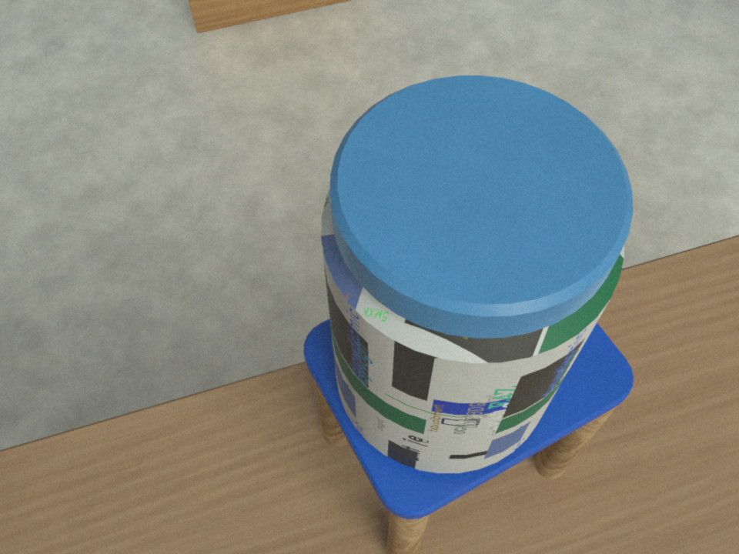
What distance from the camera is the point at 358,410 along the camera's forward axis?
0.24 m

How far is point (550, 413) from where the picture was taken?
0.27 m

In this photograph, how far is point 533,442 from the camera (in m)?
0.27

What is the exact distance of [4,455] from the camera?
0.38 metres

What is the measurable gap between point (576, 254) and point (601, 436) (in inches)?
9.84

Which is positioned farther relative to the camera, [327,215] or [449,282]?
[327,215]

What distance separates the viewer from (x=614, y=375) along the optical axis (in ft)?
0.92

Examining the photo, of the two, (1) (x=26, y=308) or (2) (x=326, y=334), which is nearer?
(2) (x=326, y=334)

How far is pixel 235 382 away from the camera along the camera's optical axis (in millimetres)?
404

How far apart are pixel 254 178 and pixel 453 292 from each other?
112.1 cm

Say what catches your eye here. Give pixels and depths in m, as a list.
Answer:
- jar (467, 264): 0.165 m

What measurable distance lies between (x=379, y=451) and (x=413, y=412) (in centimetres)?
5.5

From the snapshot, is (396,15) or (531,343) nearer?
(531,343)

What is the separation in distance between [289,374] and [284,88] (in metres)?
1.04

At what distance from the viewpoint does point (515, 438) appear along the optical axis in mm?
242

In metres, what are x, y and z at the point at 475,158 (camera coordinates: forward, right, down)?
(0.181, 0.026, -0.030)

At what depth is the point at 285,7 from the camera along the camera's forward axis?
1.44 m

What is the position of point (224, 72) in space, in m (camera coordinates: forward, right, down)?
(1.379, -0.276, -0.389)
